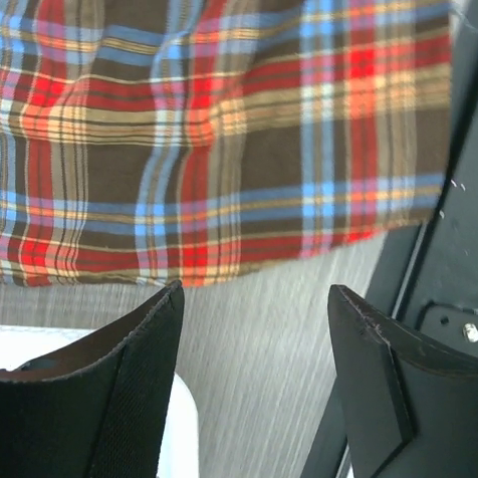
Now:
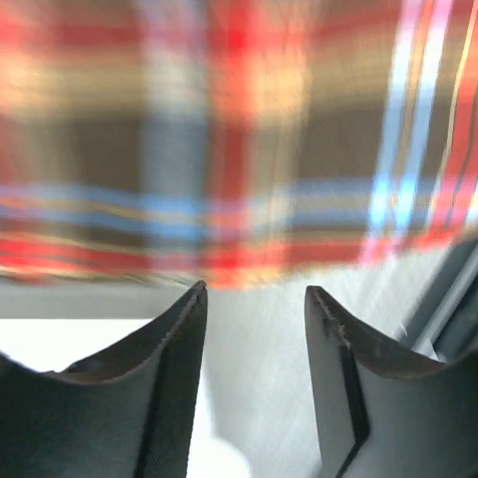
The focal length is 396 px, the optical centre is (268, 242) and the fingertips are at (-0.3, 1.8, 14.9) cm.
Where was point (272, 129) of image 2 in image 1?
[225, 147]
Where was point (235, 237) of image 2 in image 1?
[205, 238]
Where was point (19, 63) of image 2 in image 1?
[58, 102]
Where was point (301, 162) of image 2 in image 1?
[250, 175]
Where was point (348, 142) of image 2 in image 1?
[280, 159]
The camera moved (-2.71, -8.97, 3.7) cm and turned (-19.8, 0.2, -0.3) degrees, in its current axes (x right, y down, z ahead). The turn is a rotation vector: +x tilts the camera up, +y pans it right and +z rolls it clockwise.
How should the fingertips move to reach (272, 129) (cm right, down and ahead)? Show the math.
Match in image 1: (225, 147)
Lens distortion: small
With the camera's turn undone = (225, 147) rotated by (19.8, -0.2, 0.3) degrees = (217, -18)
Disparity in y = -18 - 129 = -147 px
Pixels from centre = -18 - 242 = -260 px
Depth = (focal length · move down - pixels from centre · move ahead) / disparity = (396 · (-8.97) - (-260) · 3.7) / (-147) = (-3552.12 - (-962)) / (-147) = -2590.12 / (-147) = 17.6 cm
Right of the camera = (x - centre x) · depth / focal length = (272 - 268) · 17.6 / 396 = 0.2 cm
Down from the camera = (y - centre y) · depth / focal length = (129 - 242) · 17.6 / 396 = -5.0 cm
Offset = (right, down, depth) - fingertips = (0.2, -5.0, 17.6) - (-0.3, 1.8, 14.9) = (0.5, -6.8, 2.7) cm
Is that point where the fingertips would close? no
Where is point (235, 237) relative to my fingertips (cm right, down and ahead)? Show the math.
Match in image 1: (205, 238)
Lens distortion: small
With the camera's turn undone = (205, 238) rotated by (19.8, -0.2, 0.3) degrees = (200, 94)
Disparity in y = 94 - 237 = -143 px
Pixels from centre = 94 - 242 = -148 px
Depth = (focal length · move down - pixels from centre · move ahead) / disparity = (396 · (-8.97) - (-148) · 3.7) / (-143) = (-3552.12 - (-547.6)) / (-143) = -3004.52 / (-143) = 21.0 cm
Right of the camera = (x - centre x) · depth / focal length = (235 - 268) · 21.0 / 396 = -1.8 cm
Down from the camera = (y - centre y) · depth / focal length = (237 - 242) · 21.0 / 396 = -0.3 cm
Offset = (right, down, depth) - fingertips = (-1.8, -0.3, 21.0) - (-0.3, 1.8, 14.9) = (-1.5, -2.1, 6.1) cm
Is that point where the fingertips would close? no
